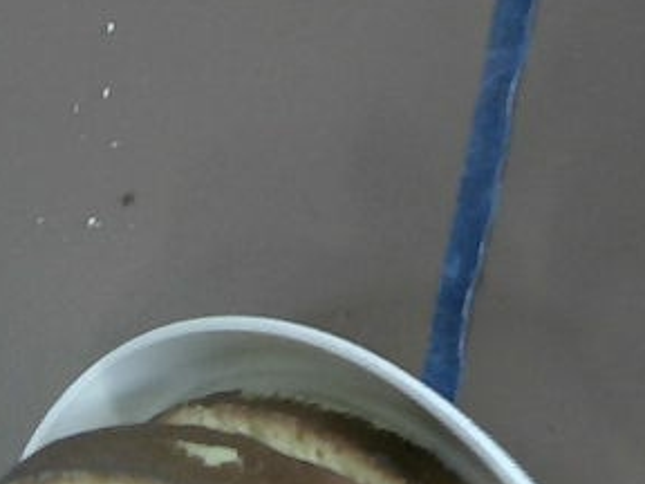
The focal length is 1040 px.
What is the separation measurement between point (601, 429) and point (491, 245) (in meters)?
0.044

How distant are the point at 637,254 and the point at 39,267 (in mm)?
191

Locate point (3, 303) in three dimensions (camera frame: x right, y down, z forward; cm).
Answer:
(-10.3, 2.0, 33.7)

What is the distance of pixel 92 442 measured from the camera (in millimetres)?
209

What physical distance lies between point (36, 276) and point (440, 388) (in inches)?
5.81

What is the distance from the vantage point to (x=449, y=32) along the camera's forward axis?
0.233 metres

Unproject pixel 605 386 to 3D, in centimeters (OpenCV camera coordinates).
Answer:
(5.7, 2.9, 21.5)

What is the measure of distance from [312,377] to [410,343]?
2.5 centimetres

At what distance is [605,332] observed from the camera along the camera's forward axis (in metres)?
0.215

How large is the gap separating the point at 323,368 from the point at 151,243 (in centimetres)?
8.4

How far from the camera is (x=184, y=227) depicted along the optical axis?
28.7 cm

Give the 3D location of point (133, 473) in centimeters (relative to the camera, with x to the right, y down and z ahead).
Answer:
(-3.5, 4.2, 19.5)

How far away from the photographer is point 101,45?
306 millimetres

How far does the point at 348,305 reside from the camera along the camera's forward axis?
253mm

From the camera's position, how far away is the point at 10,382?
33.6cm

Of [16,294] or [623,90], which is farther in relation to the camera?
[16,294]

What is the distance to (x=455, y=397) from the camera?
9.30 inches

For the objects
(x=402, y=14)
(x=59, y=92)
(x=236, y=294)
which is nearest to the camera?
(x=402, y=14)

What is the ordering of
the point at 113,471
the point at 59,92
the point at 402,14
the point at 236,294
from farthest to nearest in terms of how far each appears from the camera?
the point at 59,92 > the point at 236,294 > the point at 402,14 > the point at 113,471

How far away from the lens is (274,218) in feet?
0.876

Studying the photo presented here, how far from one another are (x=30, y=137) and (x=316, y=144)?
0.381 ft

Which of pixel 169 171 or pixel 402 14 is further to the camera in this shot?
pixel 169 171

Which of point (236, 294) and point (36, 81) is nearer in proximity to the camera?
point (236, 294)
